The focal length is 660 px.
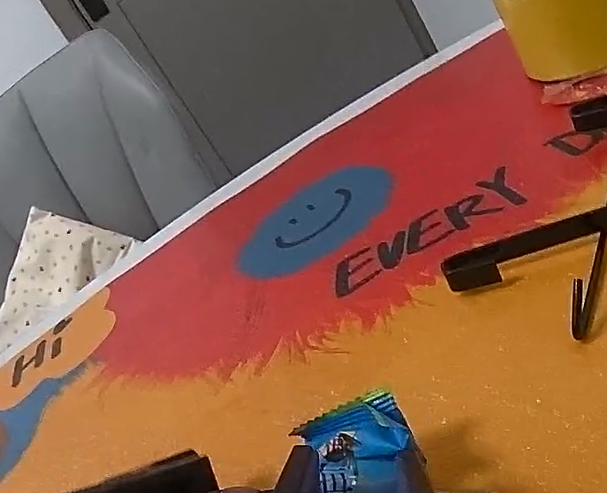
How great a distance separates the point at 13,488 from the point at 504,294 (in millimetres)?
261

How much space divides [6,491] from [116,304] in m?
0.148

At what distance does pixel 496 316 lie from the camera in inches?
8.68

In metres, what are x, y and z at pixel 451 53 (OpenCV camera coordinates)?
(0.106, -0.143, 0.465)

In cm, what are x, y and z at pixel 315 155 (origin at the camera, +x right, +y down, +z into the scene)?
(0.8, -5.9, 43.0)

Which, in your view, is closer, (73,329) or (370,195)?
(370,195)

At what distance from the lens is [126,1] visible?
5.489ft

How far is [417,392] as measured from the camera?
0.696 ft

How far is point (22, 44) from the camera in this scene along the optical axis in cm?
164.8

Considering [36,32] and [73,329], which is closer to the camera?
[73,329]

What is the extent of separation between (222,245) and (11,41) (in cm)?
156.1

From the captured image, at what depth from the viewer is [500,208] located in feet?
0.891

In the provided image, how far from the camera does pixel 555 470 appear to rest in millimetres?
160

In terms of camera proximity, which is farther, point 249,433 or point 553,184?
point 553,184

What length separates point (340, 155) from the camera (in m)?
0.407

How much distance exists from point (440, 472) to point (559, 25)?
0.803ft

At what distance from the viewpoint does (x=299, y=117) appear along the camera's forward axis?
190.0 centimetres
